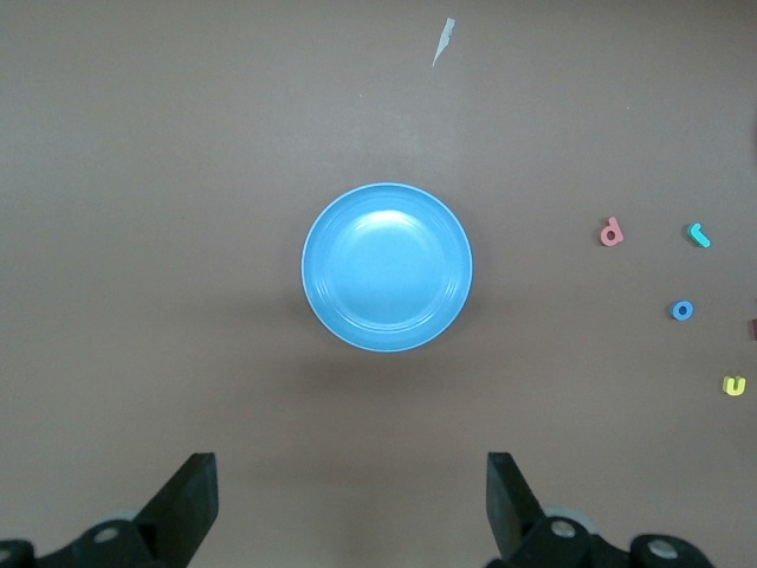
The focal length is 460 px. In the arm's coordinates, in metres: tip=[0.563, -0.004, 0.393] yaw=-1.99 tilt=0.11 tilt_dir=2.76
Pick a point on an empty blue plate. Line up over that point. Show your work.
Empty blue plate: at (387, 269)
Going straight down, the gripper lands at: (372, 274)
Error right in the image ≈ 0.018 m
Error up in the image ≈ 0.006 m
Image right, in the arm's axes = (cos(yaw), sin(yaw)) = (cos(-1.99), sin(-1.99)) = (-0.407, -0.913)
Image up, in the arm's axes = (-sin(yaw), cos(yaw)) = (0.913, -0.407)
Move = error right × image right + error up × image up = 0.018 × (-0.407, -0.913) + 0.006 × (0.913, -0.407) = (-0.002, -0.019) m
Target = tip + move = (0.563, -0.004) + (-0.002, -0.019) = (0.561, -0.023) m
Distance to move = √((-0.002)² + (-0.019)²) = 0.019 m
Already lined up (within 0.02 m)? 0.019 < 0.02, so yes
